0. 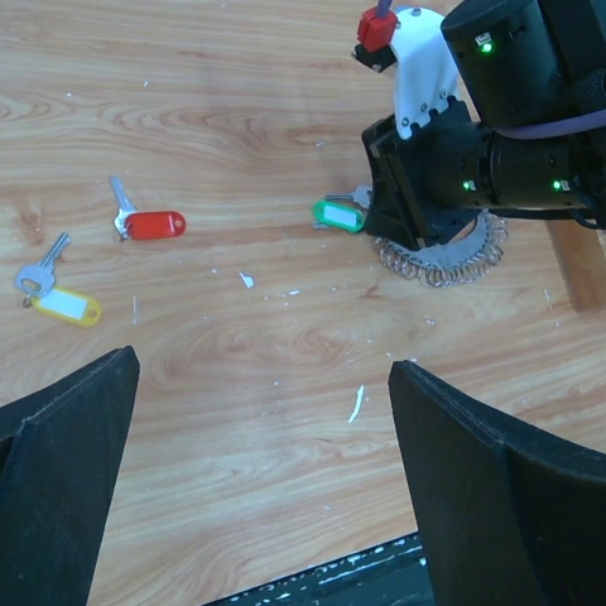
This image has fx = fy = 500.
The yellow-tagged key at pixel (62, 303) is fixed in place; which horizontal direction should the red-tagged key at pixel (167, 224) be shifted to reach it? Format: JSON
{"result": "left"}
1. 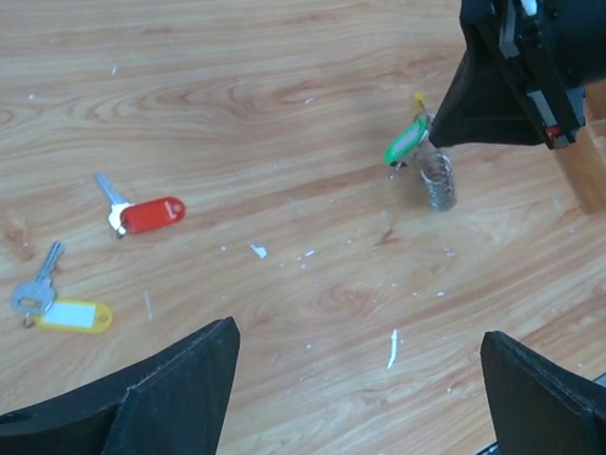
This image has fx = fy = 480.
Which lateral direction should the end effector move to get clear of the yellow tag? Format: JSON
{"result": "right"}
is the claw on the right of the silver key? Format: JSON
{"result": true}
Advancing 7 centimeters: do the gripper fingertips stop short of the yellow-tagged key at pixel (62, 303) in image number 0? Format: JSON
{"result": true}
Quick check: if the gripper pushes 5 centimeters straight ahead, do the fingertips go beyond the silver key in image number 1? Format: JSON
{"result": false}
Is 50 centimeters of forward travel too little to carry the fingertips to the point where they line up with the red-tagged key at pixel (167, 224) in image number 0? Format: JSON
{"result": false}
